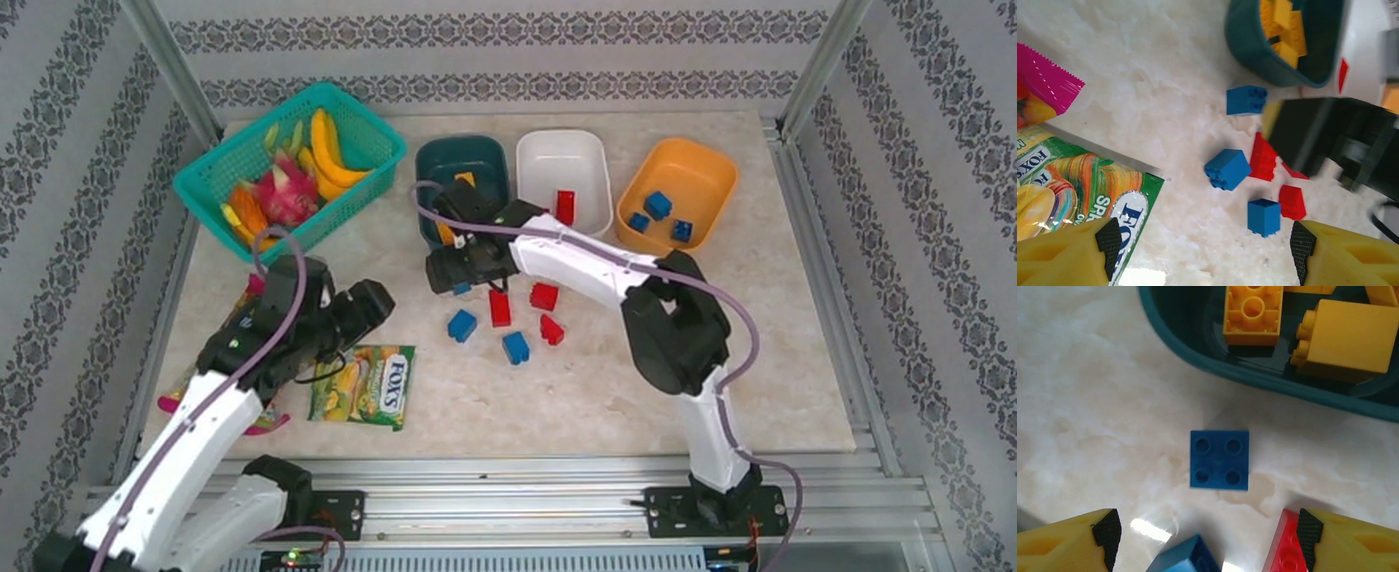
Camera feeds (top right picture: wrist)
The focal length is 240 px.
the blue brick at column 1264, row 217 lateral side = right
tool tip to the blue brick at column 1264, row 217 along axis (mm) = 161
